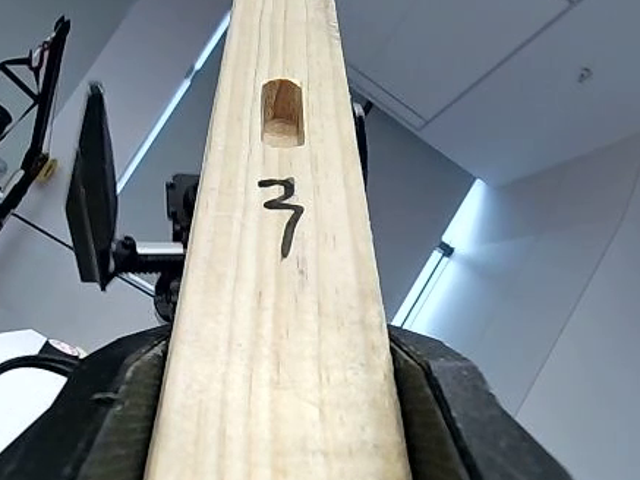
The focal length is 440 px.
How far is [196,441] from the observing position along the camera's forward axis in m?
0.066

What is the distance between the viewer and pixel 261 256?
0.092 metres

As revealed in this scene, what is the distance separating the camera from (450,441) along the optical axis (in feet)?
0.204

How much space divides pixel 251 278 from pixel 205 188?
0.090 ft

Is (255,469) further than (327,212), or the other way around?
(327,212)

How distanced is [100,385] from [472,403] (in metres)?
0.057

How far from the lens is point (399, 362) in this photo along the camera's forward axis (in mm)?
79

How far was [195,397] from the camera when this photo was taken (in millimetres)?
70

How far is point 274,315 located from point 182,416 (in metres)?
0.025

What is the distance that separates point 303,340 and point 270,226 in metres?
0.029

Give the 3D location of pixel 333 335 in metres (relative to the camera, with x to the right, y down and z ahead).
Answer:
(0.002, 0.018, 0.081)

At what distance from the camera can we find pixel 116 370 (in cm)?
6.7

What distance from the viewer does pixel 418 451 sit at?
69mm

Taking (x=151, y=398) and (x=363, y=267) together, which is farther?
(x=363, y=267)

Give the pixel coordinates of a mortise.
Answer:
[284, 111]

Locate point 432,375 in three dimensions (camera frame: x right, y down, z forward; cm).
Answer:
(1.8, 2.2, 7.1)

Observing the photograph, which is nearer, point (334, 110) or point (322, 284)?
point (322, 284)

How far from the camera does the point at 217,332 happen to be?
7.9 cm
